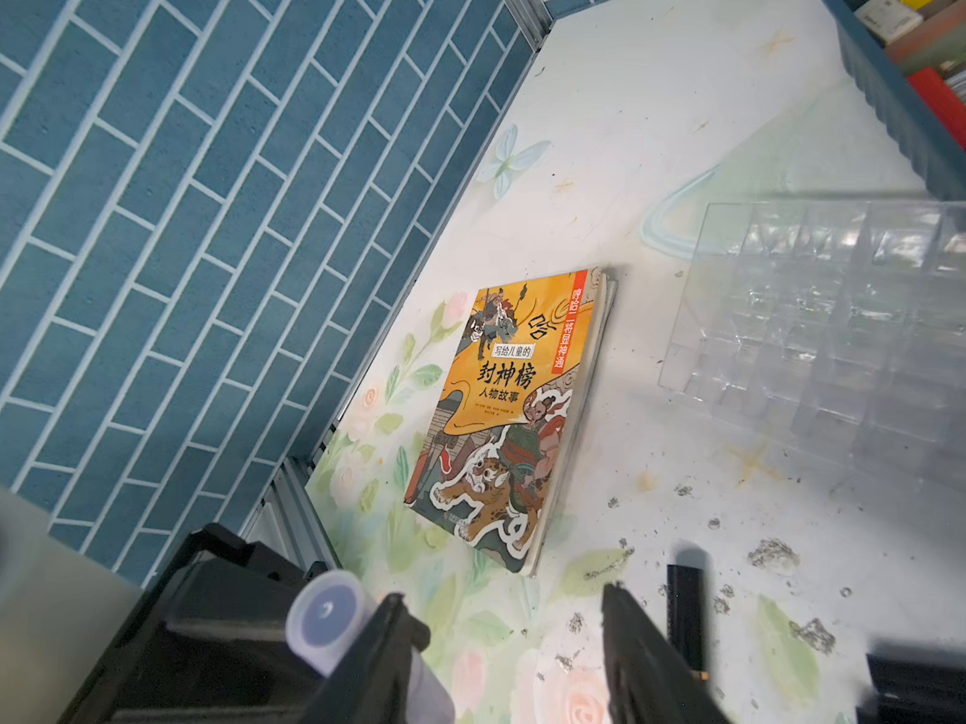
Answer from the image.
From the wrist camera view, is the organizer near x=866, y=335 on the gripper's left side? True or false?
false

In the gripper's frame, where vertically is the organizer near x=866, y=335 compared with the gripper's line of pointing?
up by 0.5 cm

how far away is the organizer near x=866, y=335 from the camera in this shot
about 22.8 cm

